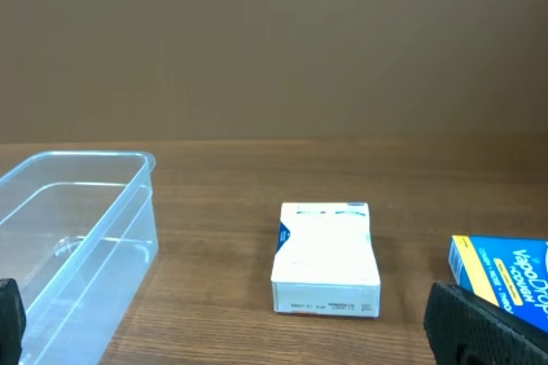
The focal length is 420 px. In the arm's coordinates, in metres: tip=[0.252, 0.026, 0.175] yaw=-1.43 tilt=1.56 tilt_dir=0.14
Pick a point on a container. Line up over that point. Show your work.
Container: pixel (53, 231)
Going straight down, the gripper lands: below the picture
Offset right in the picture ≈ -0.200 m
Offset up in the picture ≈ 0.278 m
Picture right, in the arm's axes = (cos(yaw), sin(yaw)) = (cos(-1.43), sin(-1.43)) = (0.140, -0.990)
Picture up, in the arm's axes = (-sin(yaw), cos(yaw)) = (0.990, 0.140)
Move = offset right × picture right + offset up × picture up = -0.200 × (0.140, -0.990) + 0.278 × (0.990, 0.140) = (0.247, 0.237) m
New position = tip + move = (0.252, 0.026) + (0.247, 0.237) = (0.499, 0.263) m
Distance to move = √(0.247² + 0.237²) = 0.342 m
Already lined up (within 0.02 m)? 0.342 ≥ 0.02, so no
